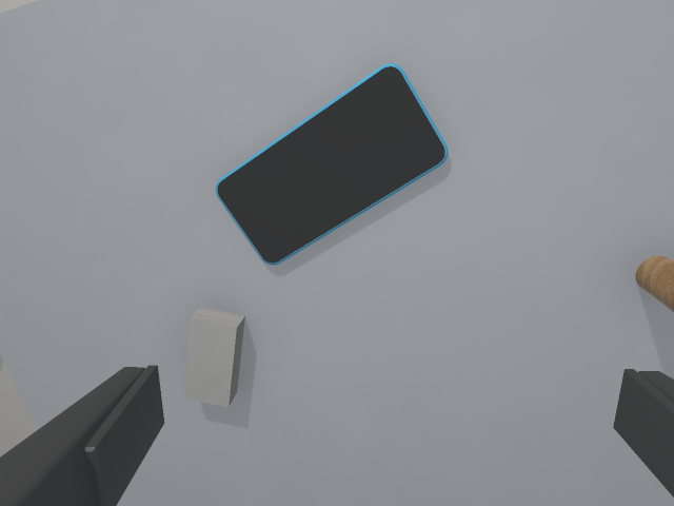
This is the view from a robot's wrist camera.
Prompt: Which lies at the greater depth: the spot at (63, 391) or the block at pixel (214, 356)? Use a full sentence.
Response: Of the pair the spot at (63, 391) and the block at pixel (214, 356), the one farther out is the spot at (63, 391).

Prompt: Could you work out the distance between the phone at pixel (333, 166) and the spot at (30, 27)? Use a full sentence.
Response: The Euclidean distance from the phone at pixel (333, 166) to the spot at (30, 27) measures 22.2 cm.

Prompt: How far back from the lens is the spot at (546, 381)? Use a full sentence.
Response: From where the picture was taken, the spot at (546, 381) is about 34.4 cm away.

